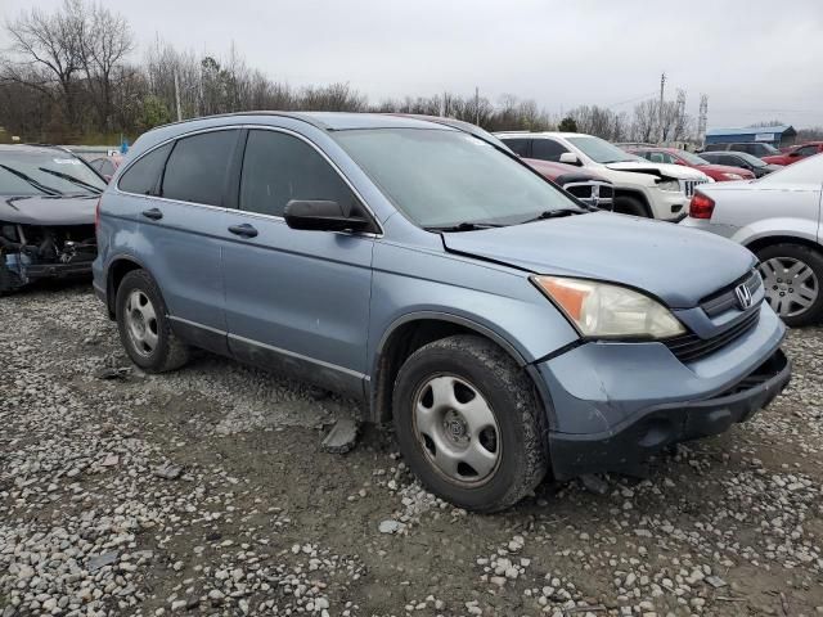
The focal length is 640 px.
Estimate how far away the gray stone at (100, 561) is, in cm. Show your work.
Edges: (86, 565), (118, 554)
Real size ≈ 13.8 cm
Size in the image = √((118 - 86)² + (565 - 554)²) = 34 px
Distance = focal length × real size / size in the image = 640 × 13.8 / 34 = 259.8 cm
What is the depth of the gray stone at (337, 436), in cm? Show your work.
Edges: (320, 442), (356, 441)
Real size ≈ 20.0 cm
Size in the image = √((356 - 320)² + (442 - 441)²) = 36 px
Distance = focal length × real size / size in the image = 640 × 20.0 / 36 = 355.6 cm
